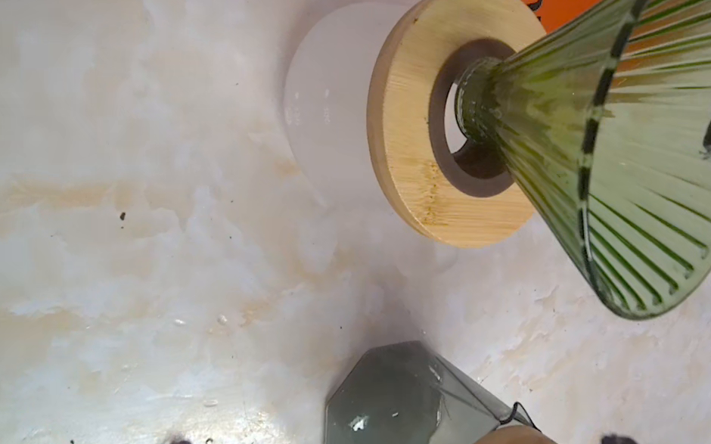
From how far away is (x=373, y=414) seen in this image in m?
0.277

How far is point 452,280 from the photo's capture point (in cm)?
33.7

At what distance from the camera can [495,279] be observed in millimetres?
356

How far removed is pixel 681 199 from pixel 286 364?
208 millimetres

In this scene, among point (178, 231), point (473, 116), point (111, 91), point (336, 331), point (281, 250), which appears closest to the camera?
point (473, 116)

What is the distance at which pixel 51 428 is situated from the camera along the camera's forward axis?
9.29 inches

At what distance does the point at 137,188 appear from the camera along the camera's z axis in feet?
0.772

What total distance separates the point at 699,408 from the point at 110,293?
1.963 ft

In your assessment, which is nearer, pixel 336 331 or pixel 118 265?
pixel 118 265

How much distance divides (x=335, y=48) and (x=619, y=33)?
0.602 feet

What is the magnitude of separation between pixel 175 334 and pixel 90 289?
4.3 cm

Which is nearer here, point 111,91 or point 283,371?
point 111,91

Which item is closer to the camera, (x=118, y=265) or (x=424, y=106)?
(x=424, y=106)

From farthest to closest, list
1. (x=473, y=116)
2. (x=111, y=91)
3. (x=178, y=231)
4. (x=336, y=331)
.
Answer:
1. (x=336, y=331)
2. (x=178, y=231)
3. (x=111, y=91)
4. (x=473, y=116)

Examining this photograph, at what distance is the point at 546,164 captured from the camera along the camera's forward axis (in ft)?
0.415

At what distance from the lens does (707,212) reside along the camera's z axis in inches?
6.01

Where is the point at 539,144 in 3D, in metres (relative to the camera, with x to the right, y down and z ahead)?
(0.049, -0.020, 0.129)

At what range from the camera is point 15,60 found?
20.6cm

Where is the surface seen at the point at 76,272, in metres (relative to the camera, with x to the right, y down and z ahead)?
(-0.118, 0.019, 0.230)

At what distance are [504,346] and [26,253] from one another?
0.969ft

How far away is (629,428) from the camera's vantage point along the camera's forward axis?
0.474 meters

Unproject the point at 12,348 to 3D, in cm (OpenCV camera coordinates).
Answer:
(-13.9, 4.7, 22.4)

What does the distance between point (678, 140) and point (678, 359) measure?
17.43 inches
